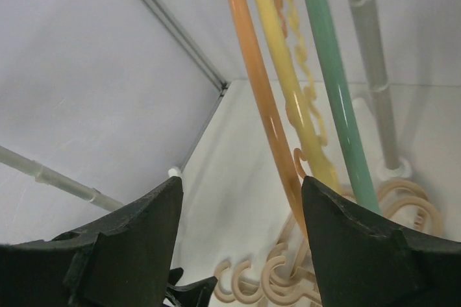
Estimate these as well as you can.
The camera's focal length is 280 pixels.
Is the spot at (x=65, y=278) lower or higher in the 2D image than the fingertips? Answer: In the 2D image, the spot at (x=65, y=278) appears lower than the fingertips.
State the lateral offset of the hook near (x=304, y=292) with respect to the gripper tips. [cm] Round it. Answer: Looks like 10cm to the right.
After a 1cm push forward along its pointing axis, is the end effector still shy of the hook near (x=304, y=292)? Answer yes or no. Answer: Yes.
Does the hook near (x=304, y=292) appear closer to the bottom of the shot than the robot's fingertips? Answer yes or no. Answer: Yes.
